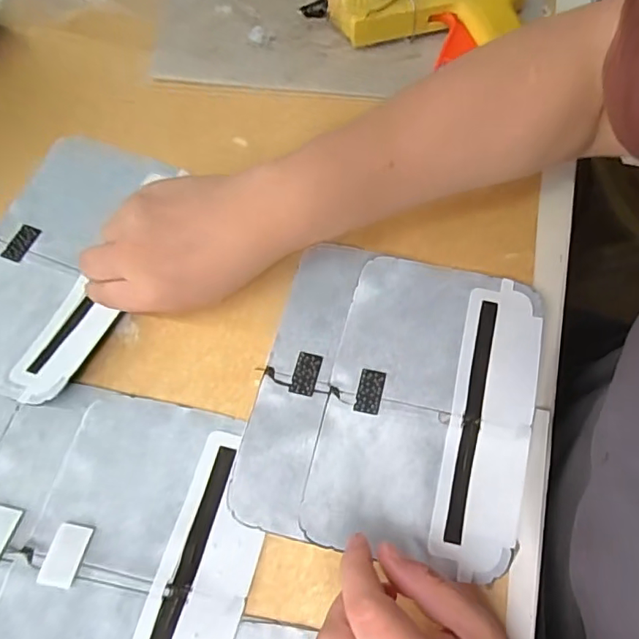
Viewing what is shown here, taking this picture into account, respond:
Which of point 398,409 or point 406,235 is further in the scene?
point 406,235

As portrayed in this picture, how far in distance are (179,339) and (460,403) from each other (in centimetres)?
19.3

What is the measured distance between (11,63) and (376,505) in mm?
459

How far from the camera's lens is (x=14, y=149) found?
0.43 meters

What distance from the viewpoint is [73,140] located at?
1.389ft

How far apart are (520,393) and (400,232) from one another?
14.3 cm

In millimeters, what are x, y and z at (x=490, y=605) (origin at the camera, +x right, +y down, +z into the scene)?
(99, 165, 267)

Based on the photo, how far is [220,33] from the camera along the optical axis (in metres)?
0.45

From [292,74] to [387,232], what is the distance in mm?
160

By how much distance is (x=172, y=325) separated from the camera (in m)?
0.36

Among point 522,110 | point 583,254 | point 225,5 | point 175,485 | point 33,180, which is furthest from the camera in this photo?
point 583,254

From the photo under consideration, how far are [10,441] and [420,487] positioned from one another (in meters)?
0.26

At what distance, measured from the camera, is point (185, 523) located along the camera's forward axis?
305mm

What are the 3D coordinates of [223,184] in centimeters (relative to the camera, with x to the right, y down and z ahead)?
(-5.3, -7.7, 31.1)

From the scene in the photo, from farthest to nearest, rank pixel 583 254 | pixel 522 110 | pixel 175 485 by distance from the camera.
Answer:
1. pixel 583 254
2. pixel 175 485
3. pixel 522 110

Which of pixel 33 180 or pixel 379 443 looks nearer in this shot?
pixel 379 443

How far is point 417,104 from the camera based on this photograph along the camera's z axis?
286 millimetres

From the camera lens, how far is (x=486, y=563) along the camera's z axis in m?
0.27

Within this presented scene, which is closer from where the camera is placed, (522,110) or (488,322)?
(522,110)

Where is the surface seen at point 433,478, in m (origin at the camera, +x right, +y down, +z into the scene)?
(0.071, 0.099, 0.296)

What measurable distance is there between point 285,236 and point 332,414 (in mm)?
114

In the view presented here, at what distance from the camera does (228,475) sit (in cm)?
31.5

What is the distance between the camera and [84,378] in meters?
0.35
